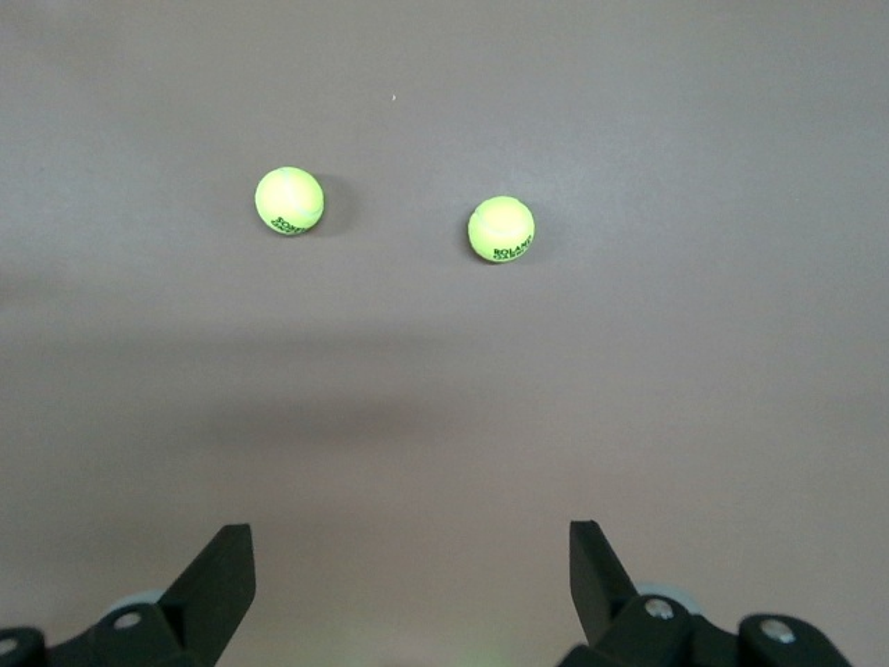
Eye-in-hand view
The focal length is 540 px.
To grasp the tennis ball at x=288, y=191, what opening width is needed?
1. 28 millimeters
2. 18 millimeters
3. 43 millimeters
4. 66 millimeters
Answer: 4. 66 millimeters
